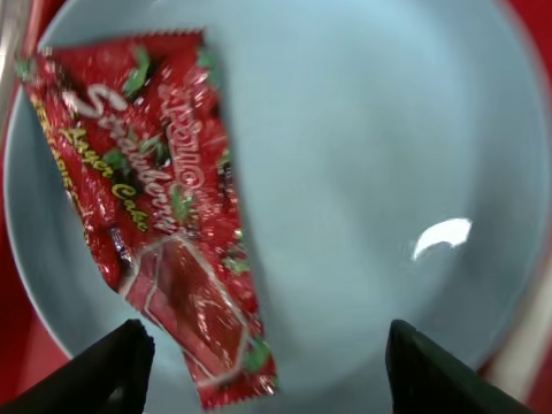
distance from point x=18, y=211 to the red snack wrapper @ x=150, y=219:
4 cm
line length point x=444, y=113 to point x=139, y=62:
11 cm
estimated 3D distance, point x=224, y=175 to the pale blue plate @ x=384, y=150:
6 cm
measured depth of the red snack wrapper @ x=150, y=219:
12 cm
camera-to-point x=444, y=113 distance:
14 cm
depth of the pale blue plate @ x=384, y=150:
14 cm
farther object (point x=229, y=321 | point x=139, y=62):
point x=229, y=321
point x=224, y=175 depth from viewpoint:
13 cm
